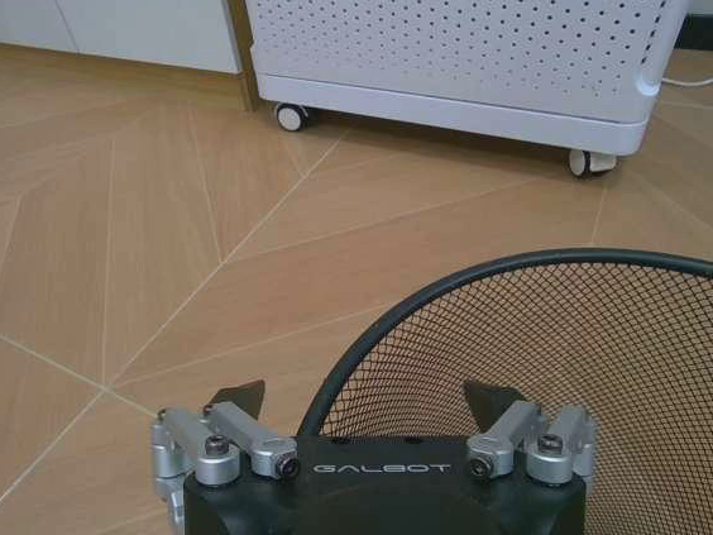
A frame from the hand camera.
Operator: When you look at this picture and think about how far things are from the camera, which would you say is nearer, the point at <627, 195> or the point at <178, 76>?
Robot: The point at <627, 195>.
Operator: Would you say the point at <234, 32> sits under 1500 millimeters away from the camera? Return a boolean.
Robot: True
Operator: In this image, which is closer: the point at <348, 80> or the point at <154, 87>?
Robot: The closer one is the point at <348, 80>.
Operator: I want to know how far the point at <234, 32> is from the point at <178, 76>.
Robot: It's about 251 millimeters.
